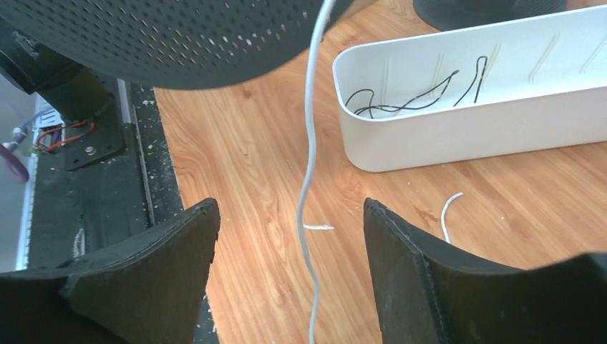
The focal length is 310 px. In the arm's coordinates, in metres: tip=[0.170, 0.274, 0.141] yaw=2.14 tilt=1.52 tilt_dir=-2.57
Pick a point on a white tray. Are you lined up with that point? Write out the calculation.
White tray: pixel (538, 110)
Going straight down, the gripper lands at: (312, 285)
Offset right in the image ~ 0.190 m
Offset up in the image ~ 0.108 m
Image right, in the arm's axes = (cos(yaw), sin(yaw)) = (cos(2.14), sin(2.14)) = (-0.539, 0.842)
Image up, in the arm's axes = (-sin(yaw), cos(yaw)) = (-0.842, -0.539)
Move = offset right * image right + offset up * image up = 0.190 * (-0.539, 0.842) + 0.108 * (-0.842, -0.539) = (-0.193, 0.102) m
New position = tip + move = (0.170, 0.274) + (-0.193, 0.102) = (-0.023, 0.376) m
Length of the move = sqrt((-0.193)**2 + 0.102**2) = 0.218 m
Lined up (within 0.02 m)? 0.218 >= 0.02, so no
